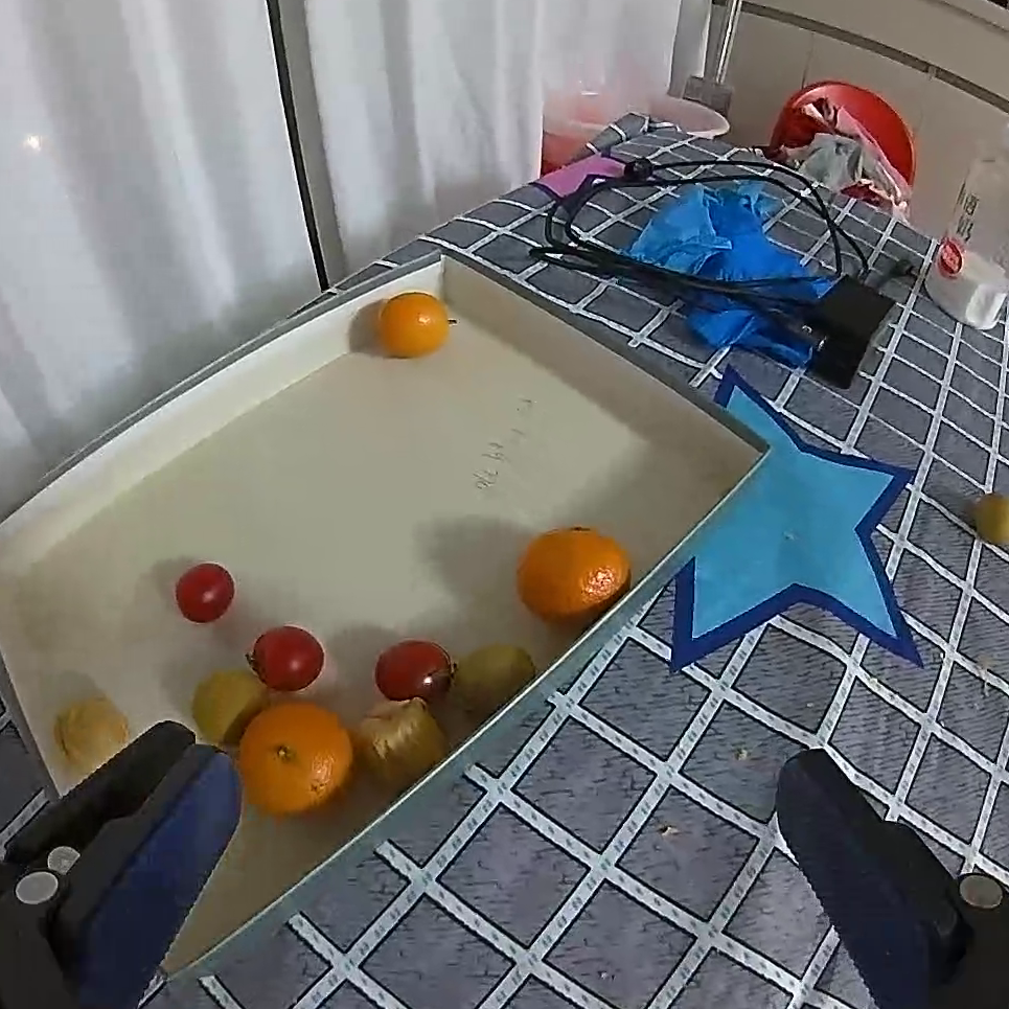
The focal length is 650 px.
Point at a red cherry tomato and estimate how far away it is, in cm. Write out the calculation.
Pixel: (285, 660)
Opposite edges: (262, 633), (311, 682)
Size in pixels = √((311 − 262)² + (682 − 633)²) = 69 px
True size ≈ 2.3 cm
Distance from the camera = focal length × true size ÷ size in pixels = 650 × 2.3 ÷ 69 = 21.7 cm
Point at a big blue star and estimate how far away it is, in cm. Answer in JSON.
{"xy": [797, 536], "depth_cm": 25.8}
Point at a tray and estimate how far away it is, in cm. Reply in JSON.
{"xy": [367, 495], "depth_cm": 26.5}
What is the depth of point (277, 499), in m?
0.26
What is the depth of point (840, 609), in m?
0.24
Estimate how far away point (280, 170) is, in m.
0.57
